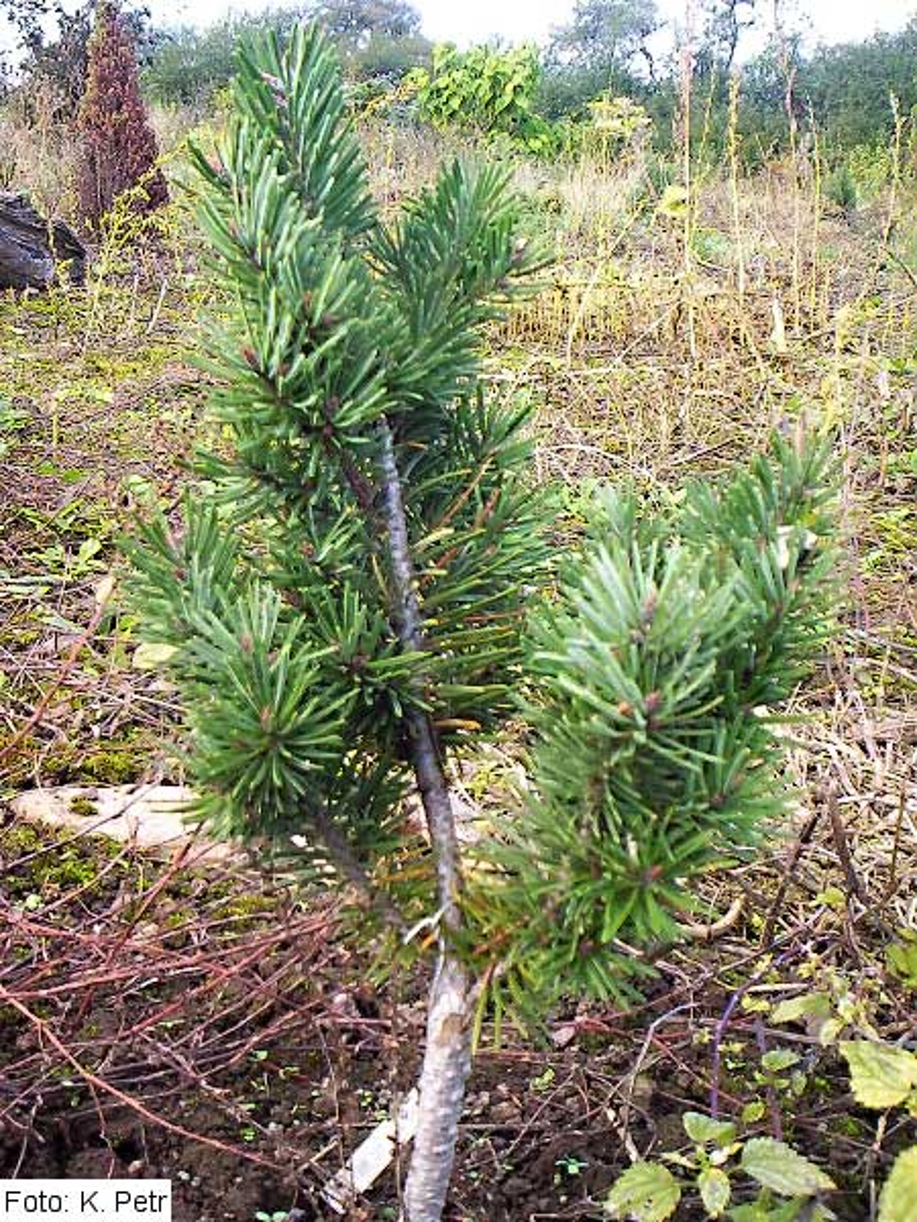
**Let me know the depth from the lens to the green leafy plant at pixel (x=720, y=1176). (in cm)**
I'd say 68.3 cm.

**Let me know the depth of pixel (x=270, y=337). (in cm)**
I'd say 58.2 cm.

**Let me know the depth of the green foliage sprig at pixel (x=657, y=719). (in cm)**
I'd say 54.4 cm.

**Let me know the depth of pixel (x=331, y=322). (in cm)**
I'd say 58.9 cm.

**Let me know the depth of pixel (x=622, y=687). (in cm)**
I'd say 54.2 cm.

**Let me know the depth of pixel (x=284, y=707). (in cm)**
I'd say 58.3 cm.

